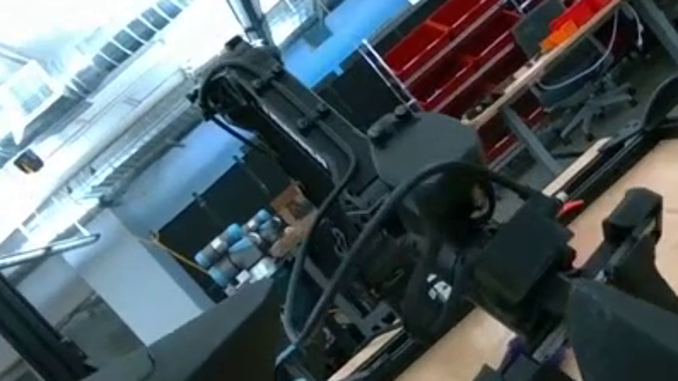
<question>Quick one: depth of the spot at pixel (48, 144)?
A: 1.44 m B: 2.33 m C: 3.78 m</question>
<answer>C: 3.78 m</answer>
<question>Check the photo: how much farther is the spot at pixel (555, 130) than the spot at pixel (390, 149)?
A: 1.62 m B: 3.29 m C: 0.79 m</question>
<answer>B: 3.29 m</answer>
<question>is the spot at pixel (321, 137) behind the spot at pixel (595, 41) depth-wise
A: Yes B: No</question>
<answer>B: No</answer>
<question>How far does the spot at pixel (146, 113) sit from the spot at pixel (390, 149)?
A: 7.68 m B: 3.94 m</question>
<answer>B: 3.94 m</answer>
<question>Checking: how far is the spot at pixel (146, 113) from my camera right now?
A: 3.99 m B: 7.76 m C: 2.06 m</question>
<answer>A: 3.99 m</answer>
